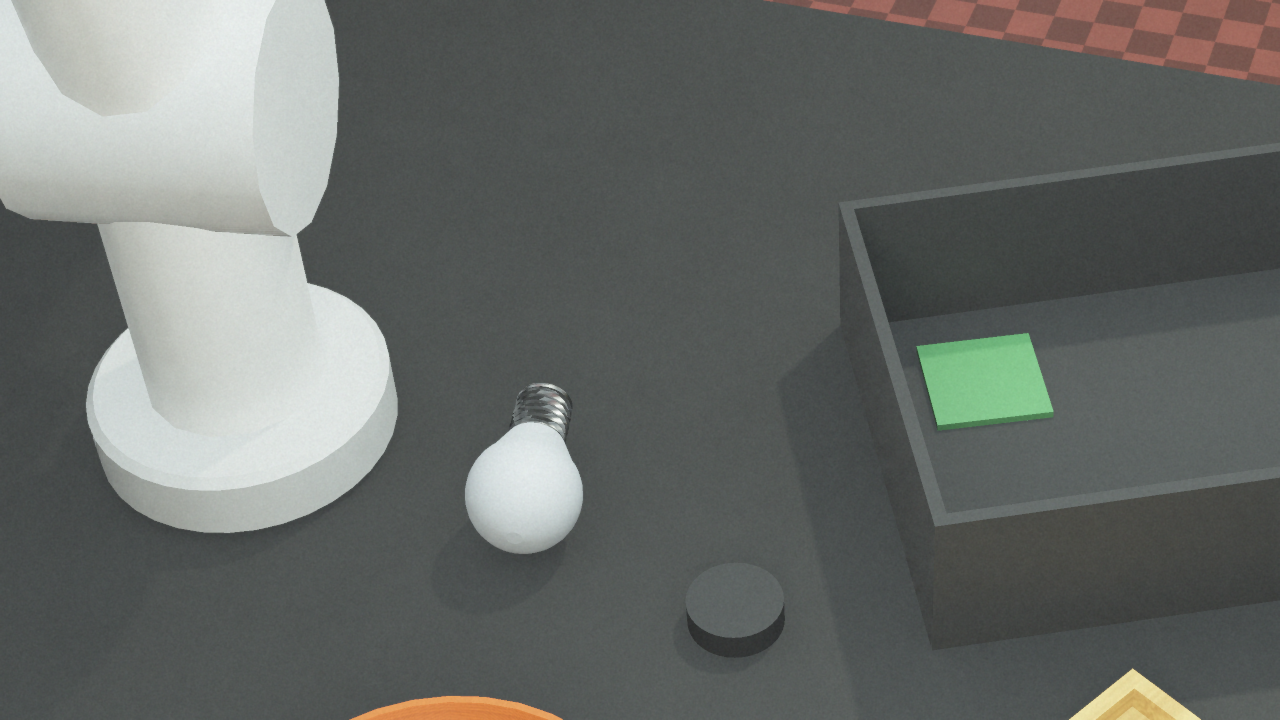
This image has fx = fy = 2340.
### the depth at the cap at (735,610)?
96.5 centimetres

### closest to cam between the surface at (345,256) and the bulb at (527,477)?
The bulb at (527,477)

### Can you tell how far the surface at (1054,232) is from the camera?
107.3 centimetres

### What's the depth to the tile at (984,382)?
106.0 centimetres

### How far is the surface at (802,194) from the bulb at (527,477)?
26.9 centimetres

